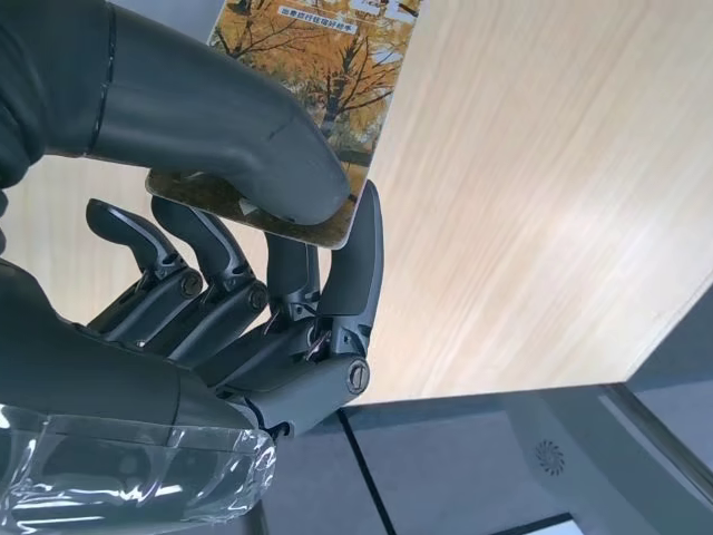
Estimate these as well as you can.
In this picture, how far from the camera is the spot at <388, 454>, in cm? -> The camera is 195.3cm from the spot at <388, 454>.
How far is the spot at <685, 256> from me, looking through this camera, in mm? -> Looks like 436mm.
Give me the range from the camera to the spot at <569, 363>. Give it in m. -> Roughly 0.484m from the viewpoint.
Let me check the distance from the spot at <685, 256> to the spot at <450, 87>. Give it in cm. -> I get 31.9cm.
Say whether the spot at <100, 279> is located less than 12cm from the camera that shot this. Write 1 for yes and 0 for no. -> 0
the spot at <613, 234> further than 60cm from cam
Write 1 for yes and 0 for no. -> 0
